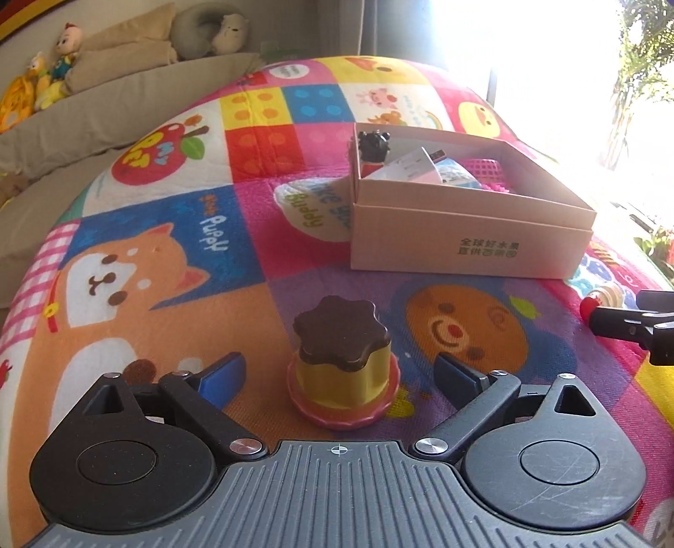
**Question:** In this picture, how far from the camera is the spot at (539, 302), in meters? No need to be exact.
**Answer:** Looks like 0.20 m.

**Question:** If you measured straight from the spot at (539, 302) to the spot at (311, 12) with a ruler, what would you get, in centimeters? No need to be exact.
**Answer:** Roughly 131 cm in a straight line.

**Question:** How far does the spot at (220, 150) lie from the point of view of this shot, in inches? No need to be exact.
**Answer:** That's 14 in.

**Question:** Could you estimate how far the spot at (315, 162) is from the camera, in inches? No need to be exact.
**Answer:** The camera is 16 in from the spot at (315, 162).

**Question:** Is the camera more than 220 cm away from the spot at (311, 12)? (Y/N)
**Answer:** N

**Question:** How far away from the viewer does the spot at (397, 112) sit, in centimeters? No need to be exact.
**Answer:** The spot at (397, 112) sits about 48 cm away.

